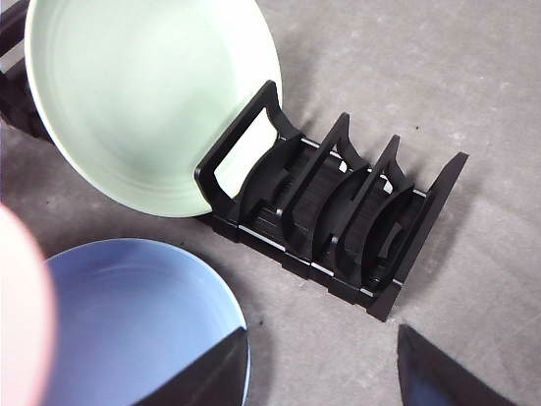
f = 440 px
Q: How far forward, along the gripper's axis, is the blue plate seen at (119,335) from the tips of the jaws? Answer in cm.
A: about 18 cm
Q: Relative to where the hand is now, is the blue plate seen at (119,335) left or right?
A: left
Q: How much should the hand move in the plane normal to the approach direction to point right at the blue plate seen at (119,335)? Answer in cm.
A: 15 cm to the left, then 12 cm down
